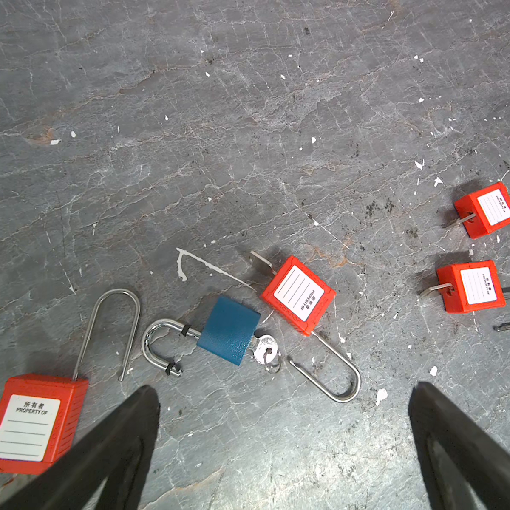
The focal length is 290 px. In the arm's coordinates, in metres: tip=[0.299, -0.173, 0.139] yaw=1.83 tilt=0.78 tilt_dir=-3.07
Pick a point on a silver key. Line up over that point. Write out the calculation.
Silver key: pixel (266, 349)
Spot straight below the gripper: (252, 368)
Offset right in the picture: about 0.010 m
Offset up in the picture: about 0.013 m
Picture right, in the arm's axes = (cos(yaw), sin(yaw)) = (cos(1.83), sin(1.83)) = (-0.256, 0.967)
Picture up, in the arm's axes = (-sin(yaw), cos(yaw)) = (-0.967, -0.256)
Move = offset right * picture right + offset up * picture up = 0.010 * (-0.256, 0.967) + 0.013 * (-0.967, -0.256) = (-0.015, 0.006) m
Target = tip + move = (0.299, -0.173) + (-0.015, 0.006) = (0.284, -0.167) m
Length of the move = sqrt((-0.015)^2 + 0.006^2) = 0.016 m
Lined up before moving (within 0.02 m)? 0.016 < 0.02, so yes
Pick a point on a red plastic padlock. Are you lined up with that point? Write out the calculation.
Red plastic padlock: pixel (298, 293)
Spot straight below the gripper: (252, 368)
Offset right in the picture: about 0.032 m
Offset up in the picture: about 0.050 m
Picture right, in the arm's axes = (cos(yaw), sin(yaw)) = (cos(1.83), sin(1.83)) = (-0.256, 0.967)
Picture up, in the arm's axes = (-sin(yaw), cos(yaw)) = (-0.967, -0.256)
Move = offset right * picture right + offset up * picture up = 0.032 * (-0.256, 0.967) + 0.050 * (-0.967, -0.256) = (-0.057, 0.018) m
Target = tip + move = (0.299, -0.173) + (-0.057, 0.018) = (0.242, -0.155) m
Length of the move = sqrt((-0.057)^2 + 0.018^2) = 0.060 m
Lined up (within 0.02 m)? 0.060 >= 0.02, so no
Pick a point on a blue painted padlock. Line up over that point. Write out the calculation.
Blue painted padlock: pixel (229, 328)
Spot straight below the gripper: (252, 368)
Offset right in the picture: about -0.018 m
Offset up in the picture: about 0.026 m
Picture right, in the arm's axes = (cos(yaw), sin(yaw)) = (cos(1.83), sin(1.83)) = (-0.256, 0.967)
Picture up, in the arm's axes = (-sin(yaw), cos(yaw)) = (-0.967, -0.256)
Move = offset right * picture right + offset up * picture up = -0.018 * (-0.256, 0.967) + 0.026 * (-0.967, -0.256) = (-0.021, -0.024) m
Target = tip + move = (0.299, -0.173) + (-0.021, -0.024) = (0.278, -0.197) m
Length of the move = sqrt((-0.021)^2 + (-0.024)^2) = 0.032 m
Lined up before moving (within 0.02 m)? 0.032 >= 0.02, so no
